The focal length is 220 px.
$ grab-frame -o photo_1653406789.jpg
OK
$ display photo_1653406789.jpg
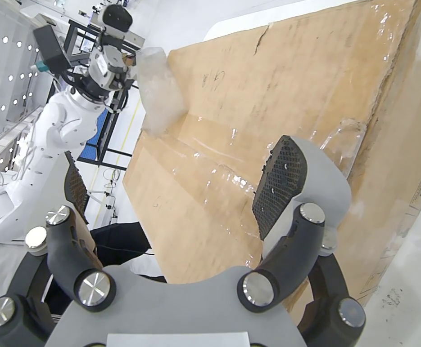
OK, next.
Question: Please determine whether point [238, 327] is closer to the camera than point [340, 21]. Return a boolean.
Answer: true

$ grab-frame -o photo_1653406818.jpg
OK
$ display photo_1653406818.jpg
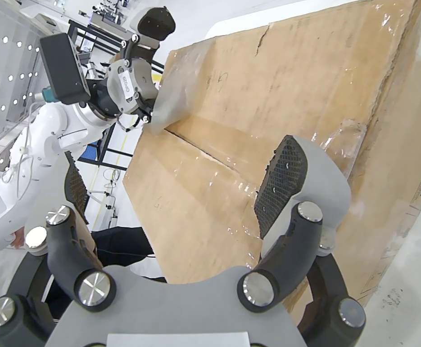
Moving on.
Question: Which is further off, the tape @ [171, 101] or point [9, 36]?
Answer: point [9, 36]

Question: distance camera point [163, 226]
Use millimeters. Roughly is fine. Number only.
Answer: 213

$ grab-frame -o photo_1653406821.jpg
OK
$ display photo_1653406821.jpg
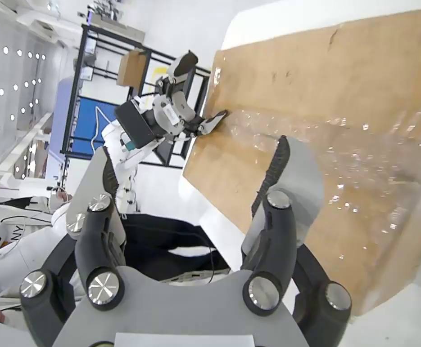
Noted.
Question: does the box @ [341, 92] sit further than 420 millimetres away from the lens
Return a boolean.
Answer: false

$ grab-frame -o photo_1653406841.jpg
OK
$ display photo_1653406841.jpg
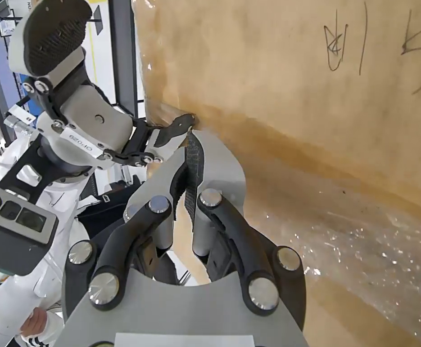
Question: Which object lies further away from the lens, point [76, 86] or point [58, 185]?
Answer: point [58, 185]

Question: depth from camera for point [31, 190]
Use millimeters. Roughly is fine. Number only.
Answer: 183

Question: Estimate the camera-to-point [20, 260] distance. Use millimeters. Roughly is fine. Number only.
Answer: 126

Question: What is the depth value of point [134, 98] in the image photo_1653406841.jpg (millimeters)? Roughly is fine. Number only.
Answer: 1211

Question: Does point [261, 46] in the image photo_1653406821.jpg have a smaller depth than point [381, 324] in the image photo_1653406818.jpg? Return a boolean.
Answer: false

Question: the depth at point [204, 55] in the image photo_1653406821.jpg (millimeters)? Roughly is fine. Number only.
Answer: 1935

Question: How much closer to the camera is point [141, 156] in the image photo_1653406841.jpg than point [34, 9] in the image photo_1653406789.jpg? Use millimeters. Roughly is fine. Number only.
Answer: 3819

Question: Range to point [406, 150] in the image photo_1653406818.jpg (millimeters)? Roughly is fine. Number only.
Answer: 105

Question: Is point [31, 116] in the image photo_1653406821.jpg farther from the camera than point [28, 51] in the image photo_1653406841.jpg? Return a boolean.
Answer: true

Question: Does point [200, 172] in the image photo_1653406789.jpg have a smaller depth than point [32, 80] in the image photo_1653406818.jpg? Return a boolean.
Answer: true

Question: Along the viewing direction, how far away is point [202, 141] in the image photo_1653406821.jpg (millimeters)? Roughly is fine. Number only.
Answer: 383

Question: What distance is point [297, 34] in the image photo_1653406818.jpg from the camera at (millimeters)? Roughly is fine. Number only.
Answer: 133

